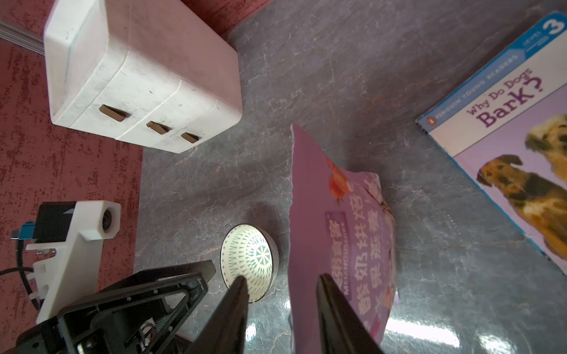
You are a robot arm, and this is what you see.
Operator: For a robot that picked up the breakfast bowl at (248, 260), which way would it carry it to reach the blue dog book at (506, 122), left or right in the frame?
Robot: right
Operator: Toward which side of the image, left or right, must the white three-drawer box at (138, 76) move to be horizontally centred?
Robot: right
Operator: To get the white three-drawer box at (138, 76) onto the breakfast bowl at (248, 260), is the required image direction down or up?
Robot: down
